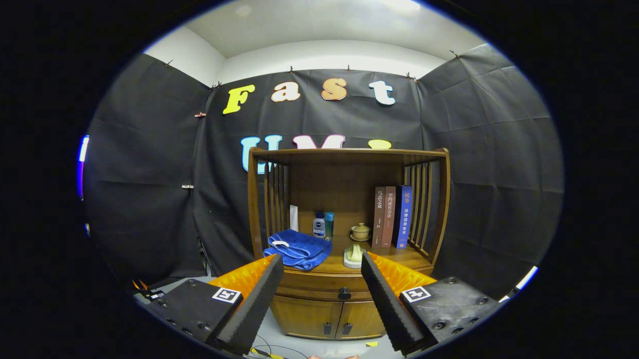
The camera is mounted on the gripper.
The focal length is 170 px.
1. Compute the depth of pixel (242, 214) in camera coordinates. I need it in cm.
109 centimetres.
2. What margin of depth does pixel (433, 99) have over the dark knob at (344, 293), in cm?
57 centimetres.
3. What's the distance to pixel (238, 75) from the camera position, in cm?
117 centimetres.
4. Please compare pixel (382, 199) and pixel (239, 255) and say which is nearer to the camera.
Pixel (382, 199).
